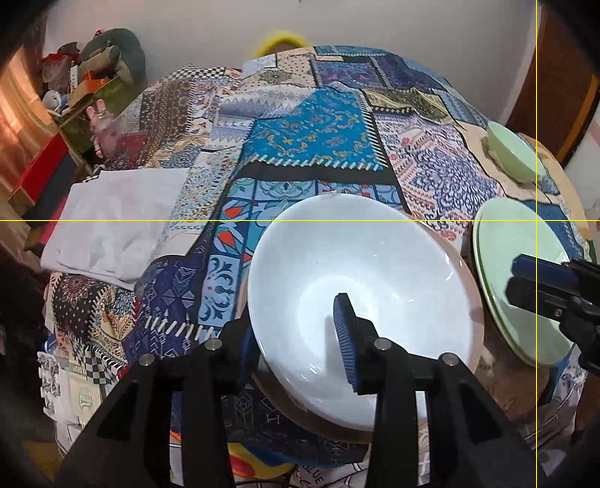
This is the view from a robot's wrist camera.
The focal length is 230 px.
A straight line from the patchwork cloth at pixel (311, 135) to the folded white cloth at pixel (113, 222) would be 42.5 cm long.
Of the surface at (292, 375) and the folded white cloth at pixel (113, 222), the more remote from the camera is the folded white cloth at pixel (113, 222).
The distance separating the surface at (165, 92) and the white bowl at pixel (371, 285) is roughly 79.9 cm.
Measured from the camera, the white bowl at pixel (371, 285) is 14.0 cm away.
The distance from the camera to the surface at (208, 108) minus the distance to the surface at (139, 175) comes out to 18.4 cm.
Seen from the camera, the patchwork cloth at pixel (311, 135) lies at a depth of 28.8 cm.
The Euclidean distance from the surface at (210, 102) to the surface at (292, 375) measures 73.7 cm.
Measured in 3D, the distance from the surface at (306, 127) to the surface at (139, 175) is 36.4 cm.
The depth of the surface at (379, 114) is 31.2 cm.
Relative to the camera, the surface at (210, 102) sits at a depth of 57.1 cm.
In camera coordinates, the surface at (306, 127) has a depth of 29.8 cm.
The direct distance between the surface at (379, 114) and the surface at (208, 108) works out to 52.1 cm.
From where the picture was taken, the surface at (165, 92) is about 53.0 cm away.
